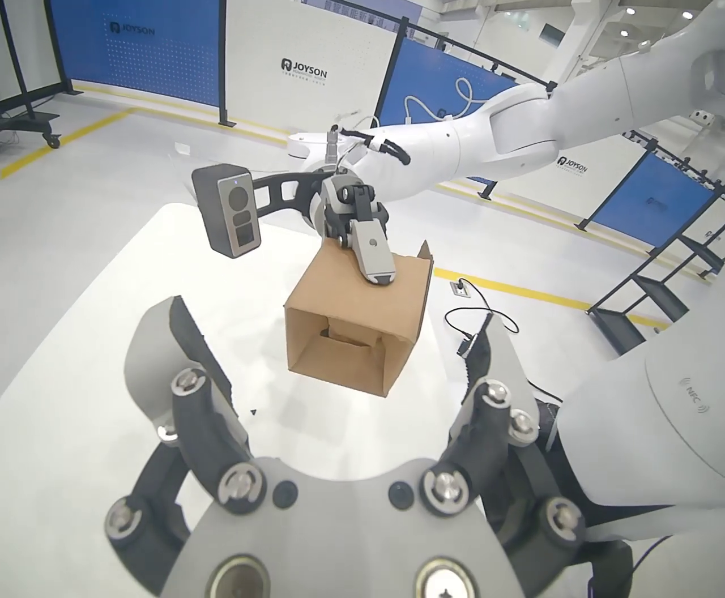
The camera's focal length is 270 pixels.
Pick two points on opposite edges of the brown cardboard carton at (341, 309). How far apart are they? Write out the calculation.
True size ~ 7.8 cm
Edges: (289, 295), (418, 331)
Apparent size = sqrt((418 - 289)**2 + (331 - 295)**2) = 134 px
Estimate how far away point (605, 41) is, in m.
3.227
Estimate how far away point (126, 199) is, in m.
1.463
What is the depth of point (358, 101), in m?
2.387
